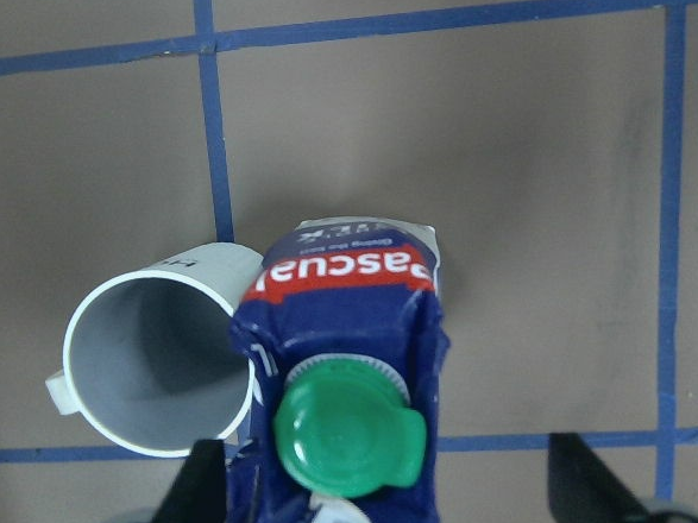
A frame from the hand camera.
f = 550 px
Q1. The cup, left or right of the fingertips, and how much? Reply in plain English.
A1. My estimate is 11.2 cm left.

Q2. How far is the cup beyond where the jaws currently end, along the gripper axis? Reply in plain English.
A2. Still 12.6 cm.

